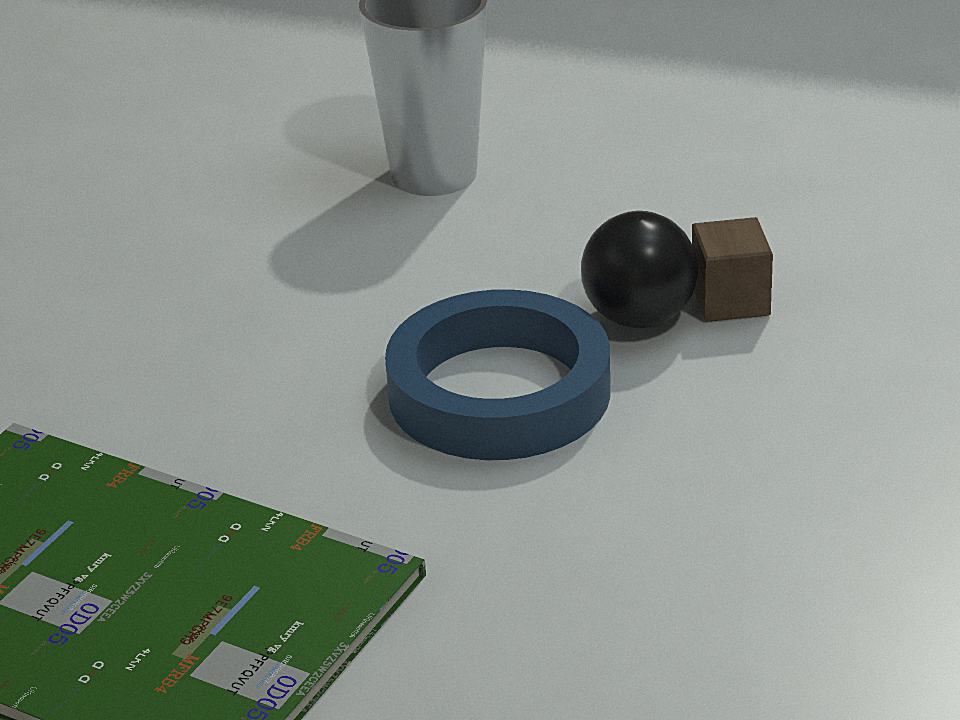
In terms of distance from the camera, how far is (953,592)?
3.051 ft

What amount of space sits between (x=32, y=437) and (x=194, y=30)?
1.415ft

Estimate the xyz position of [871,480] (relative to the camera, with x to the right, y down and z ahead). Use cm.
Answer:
(17.3, 5.3, 99.3)

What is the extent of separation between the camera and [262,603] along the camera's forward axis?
928 millimetres

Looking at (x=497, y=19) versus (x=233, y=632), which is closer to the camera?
(x=233, y=632)

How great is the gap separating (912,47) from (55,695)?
68.8 centimetres

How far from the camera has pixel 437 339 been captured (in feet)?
3.52

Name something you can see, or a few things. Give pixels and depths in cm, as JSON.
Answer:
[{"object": "ball", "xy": [639, 269], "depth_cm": 106.2}, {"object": "block", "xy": [732, 269], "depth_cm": 108.4}]

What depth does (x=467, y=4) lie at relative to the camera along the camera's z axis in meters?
1.19

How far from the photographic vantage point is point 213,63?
4.430 ft

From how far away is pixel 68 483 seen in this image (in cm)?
100.0

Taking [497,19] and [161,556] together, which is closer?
[161,556]

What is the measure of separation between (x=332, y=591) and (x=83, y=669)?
10.6cm

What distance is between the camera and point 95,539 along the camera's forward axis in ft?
3.17

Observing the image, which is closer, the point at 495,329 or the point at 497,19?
the point at 495,329

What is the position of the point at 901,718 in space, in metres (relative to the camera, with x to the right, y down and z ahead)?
(0.163, 0.139, 0.871)

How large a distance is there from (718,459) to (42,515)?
11.83 inches

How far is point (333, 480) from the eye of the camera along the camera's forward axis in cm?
101.0
